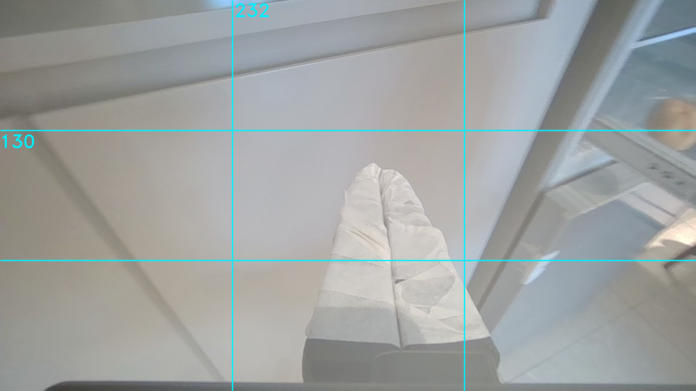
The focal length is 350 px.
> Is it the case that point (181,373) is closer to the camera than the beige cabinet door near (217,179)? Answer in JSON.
{"answer": false}
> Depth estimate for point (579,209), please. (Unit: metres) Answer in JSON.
{"answer_m": 0.588}
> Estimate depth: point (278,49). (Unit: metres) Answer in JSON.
{"answer_m": 0.273}
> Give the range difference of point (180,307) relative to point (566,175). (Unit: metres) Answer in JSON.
{"answer_m": -0.203}
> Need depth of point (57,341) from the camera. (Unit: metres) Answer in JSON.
{"answer_m": 0.365}
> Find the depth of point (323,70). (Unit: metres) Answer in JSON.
{"answer_m": 0.303}
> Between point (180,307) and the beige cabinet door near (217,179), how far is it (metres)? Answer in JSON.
{"answer_m": 0.192}
